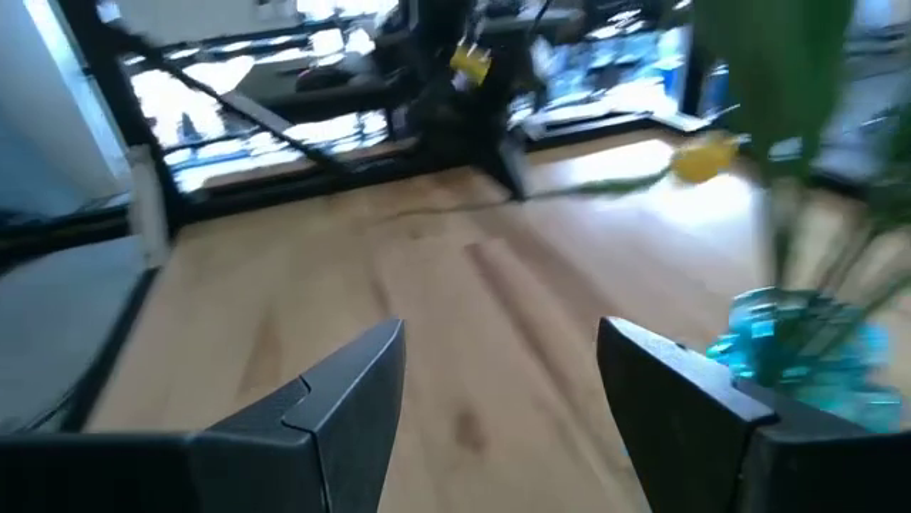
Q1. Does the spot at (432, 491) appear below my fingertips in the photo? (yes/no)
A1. Yes.

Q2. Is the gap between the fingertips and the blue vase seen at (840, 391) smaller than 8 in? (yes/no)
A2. Yes.

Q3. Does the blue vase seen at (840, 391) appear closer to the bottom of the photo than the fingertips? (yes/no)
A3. Yes.

